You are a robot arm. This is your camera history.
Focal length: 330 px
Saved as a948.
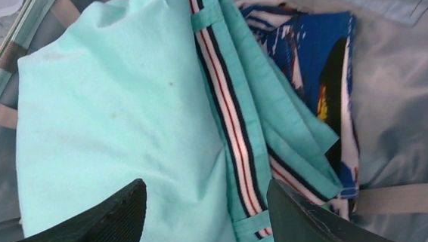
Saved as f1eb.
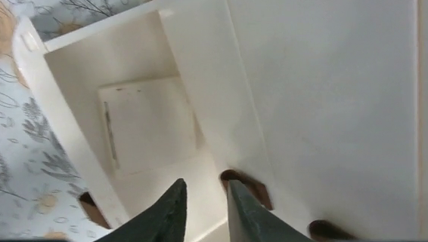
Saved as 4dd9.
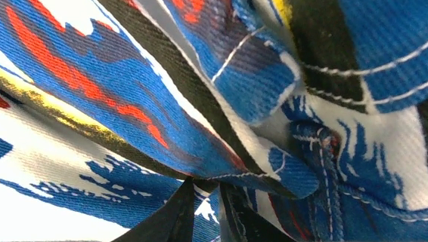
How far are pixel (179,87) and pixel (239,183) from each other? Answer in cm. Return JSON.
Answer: {"answer_cm": 3.8}
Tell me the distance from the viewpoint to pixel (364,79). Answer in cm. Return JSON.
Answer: {"answer_cm": 6.3}
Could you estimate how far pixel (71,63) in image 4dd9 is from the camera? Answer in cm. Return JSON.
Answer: {"answer_cm": 10.0}
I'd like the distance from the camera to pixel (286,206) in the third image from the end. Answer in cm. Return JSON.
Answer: {"answer_cm": 11.5}
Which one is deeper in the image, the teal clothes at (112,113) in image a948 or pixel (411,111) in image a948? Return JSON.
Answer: {"answer": "pixel (411,111) in image a948"}
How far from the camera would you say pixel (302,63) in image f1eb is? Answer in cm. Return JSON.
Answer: {"answer_cm": 12.6}
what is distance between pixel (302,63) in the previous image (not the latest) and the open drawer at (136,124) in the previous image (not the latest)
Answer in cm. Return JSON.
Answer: {"answer_cm": 18.7}
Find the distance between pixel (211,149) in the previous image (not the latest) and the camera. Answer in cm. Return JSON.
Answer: {"answer_cm": 23.0}
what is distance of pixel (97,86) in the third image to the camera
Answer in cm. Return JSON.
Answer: {"answer_cm": 10.3}
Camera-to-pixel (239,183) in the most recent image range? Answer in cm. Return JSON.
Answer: {"answer_cm": 10.6}
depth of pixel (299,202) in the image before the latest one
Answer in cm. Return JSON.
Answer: {"answer_cm": 16.6}
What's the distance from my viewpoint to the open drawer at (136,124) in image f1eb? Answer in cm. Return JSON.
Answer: {"answer_cm": 28.2}
